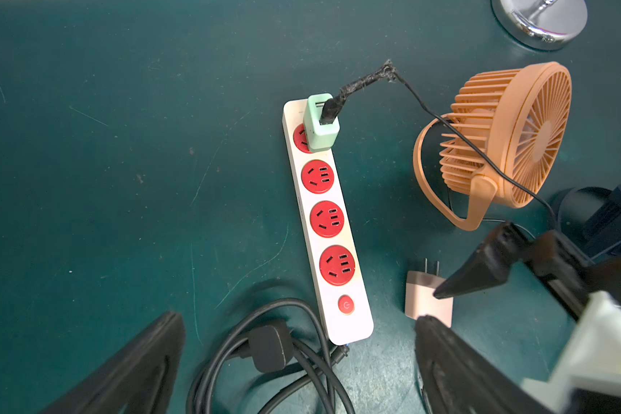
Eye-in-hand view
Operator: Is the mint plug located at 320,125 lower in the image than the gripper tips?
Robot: no
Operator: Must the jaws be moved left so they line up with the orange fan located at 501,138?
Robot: no
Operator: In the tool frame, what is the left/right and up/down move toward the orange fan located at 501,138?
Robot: right: 172 mm, up: 32 mm
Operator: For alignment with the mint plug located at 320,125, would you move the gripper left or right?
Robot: right
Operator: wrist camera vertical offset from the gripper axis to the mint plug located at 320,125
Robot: up: 36 mm
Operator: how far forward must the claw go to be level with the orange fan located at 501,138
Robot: 141 mm
